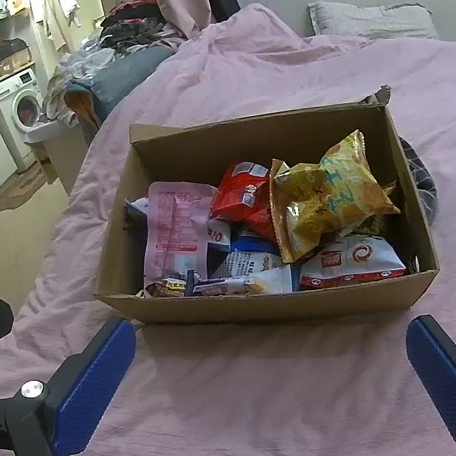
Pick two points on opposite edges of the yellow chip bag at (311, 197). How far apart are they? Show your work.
True size: about 9.0 cm
Opposite edges: (272, 216), (369, 170)
Size in pixels = sqrt((369 - 272)^2 + (216 - 170)^2) = 107 px
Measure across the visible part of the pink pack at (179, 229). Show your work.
True size: about 8.7 cm
Opposite edges: (177, 276), (182, 182)
Size in pixels = sqrt((182 - 177)^2 + (276 - 182)^2) = 94 px
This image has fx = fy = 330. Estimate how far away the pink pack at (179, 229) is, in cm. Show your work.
Distance = focal length * true size / size in pixels = 330 * 8.7 / 94 = 30.5 cm
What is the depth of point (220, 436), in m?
0.221
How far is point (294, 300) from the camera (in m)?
0.241
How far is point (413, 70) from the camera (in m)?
0.815
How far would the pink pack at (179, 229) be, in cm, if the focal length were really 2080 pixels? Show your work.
Distance = focal length * true size / size in pixels = 2080 * 8.7 / 94 = 192.5 cm
